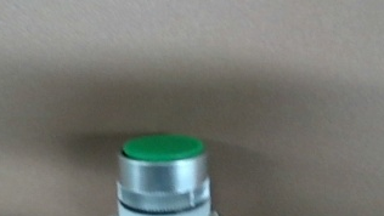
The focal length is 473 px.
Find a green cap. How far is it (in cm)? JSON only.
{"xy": [164, 148], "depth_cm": 14.0}
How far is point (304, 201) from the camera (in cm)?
16.0
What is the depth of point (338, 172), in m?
0.159
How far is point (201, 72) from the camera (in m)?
0.150
